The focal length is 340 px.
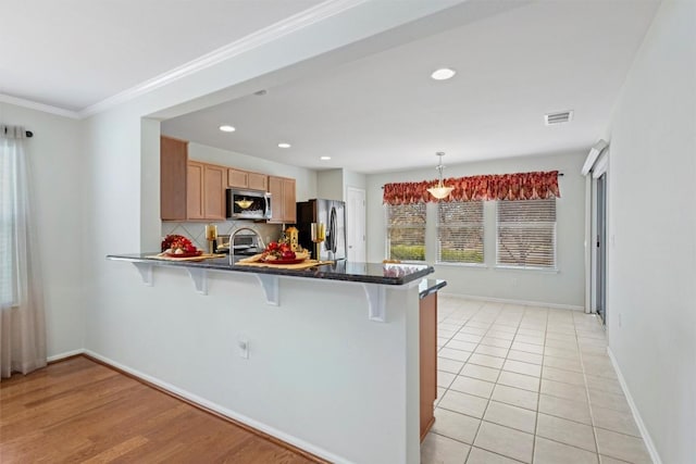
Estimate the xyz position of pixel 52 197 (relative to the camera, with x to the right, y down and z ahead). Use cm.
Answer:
(-289, -34, 332)

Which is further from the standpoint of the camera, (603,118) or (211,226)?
(603,118)

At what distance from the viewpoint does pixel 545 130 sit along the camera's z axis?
13.6 feet

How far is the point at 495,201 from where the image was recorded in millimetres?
5965

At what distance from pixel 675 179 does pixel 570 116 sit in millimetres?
2364

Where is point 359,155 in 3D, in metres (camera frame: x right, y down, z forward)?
(0.19, -1.24, 5.51)

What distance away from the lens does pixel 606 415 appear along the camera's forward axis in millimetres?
2375

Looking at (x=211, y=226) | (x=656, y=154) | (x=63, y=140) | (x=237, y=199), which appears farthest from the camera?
(x=237, y=199)

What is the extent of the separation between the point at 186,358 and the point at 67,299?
183 centimetres

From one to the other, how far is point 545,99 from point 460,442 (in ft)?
9.71

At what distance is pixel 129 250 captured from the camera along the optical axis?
2984mm

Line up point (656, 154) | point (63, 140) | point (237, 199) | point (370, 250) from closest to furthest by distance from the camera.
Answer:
point (656, 154), point (63, 140), point (237, 199), point (370, 250)

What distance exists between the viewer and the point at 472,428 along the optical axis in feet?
7.36

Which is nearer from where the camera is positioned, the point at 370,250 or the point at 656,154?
the point at 656,154

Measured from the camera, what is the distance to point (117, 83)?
278cm

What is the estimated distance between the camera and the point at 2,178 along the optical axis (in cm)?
298

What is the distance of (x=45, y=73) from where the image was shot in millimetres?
2592

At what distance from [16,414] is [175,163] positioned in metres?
2.34

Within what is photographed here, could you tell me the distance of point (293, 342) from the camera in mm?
2045

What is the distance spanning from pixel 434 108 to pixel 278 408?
9.57 ft

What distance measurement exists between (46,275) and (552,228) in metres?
6.71

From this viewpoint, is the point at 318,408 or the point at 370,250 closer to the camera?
the point at 318,408

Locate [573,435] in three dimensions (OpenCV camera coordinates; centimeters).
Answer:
(144, 130, 216)
